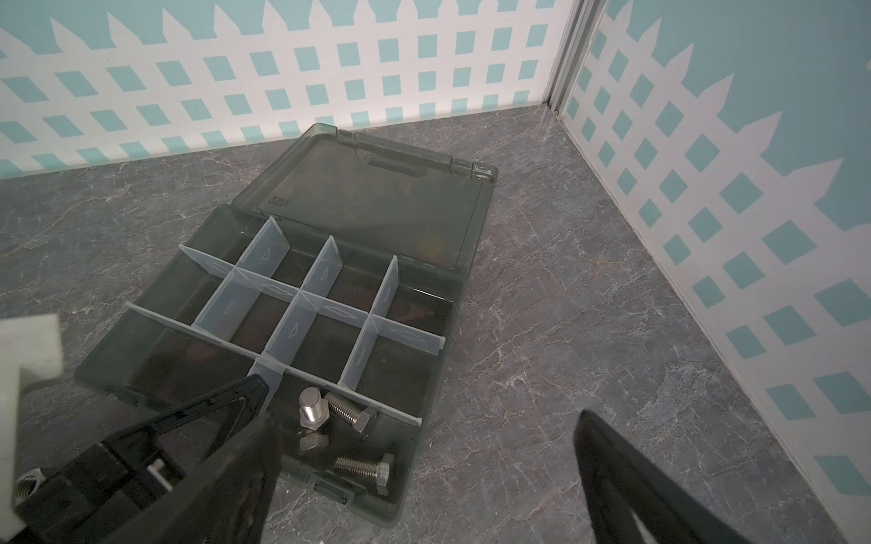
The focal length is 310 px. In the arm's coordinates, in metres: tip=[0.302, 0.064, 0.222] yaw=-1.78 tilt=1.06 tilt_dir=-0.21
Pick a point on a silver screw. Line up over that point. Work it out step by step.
Silver screw: at (373, 471)
Spot straight below the gripper: (426, 465)
Error right in the picture: about -0.044 m
Error up in the picture: about -0.004 m
Picture right, in the arm's axes = (cos(yaw), sin(yaw)) = (cos(-1.78), sin(-1.78)) = (-0.208, -0.978)
Picture up, in the arm's axes = (-sin(yaw), cos(yaw)) = (0.978, -0.208)
Move = error right * picture right + error up * picture up = -0.044 * (-0.208, -0.978) + (-0.004) * (0.978, -0.208) = (0.005, 0.044) m
Target = tip + move = (0.302, 0.064) + (0.005, 0.044) = (0.307, 0.108) m
Length of the move = sqrt(0.005^2 + 0.044^2) = 0.044 m
Lined up already (within 0.02 m)? 0.044 >= 0.02, so no
